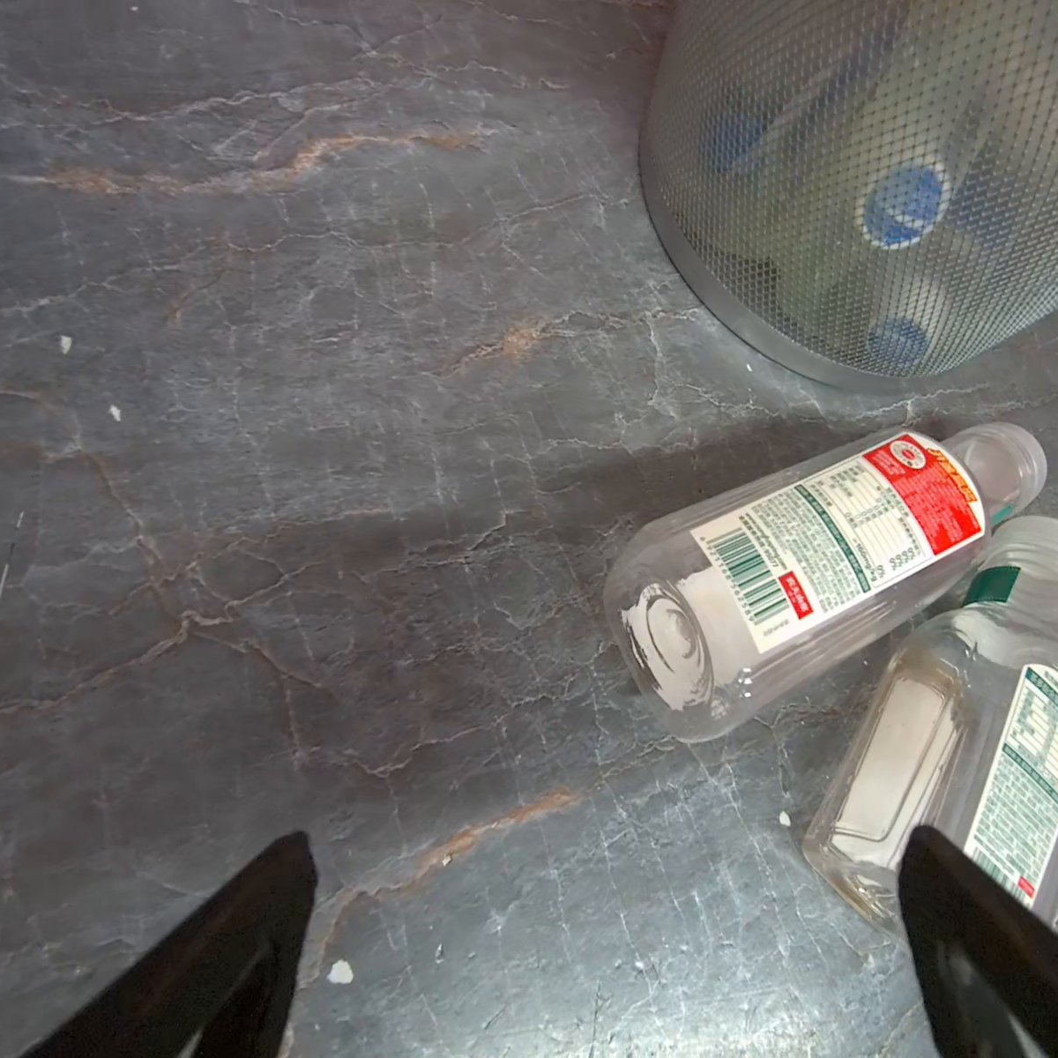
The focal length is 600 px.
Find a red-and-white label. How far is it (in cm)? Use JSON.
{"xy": [856, 526], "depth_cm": 18.7}
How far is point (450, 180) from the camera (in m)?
0.265
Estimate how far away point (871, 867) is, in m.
0.195
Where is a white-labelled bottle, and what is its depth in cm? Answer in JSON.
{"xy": [763, 582], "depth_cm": 16.6}
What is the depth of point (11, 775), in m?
0.166
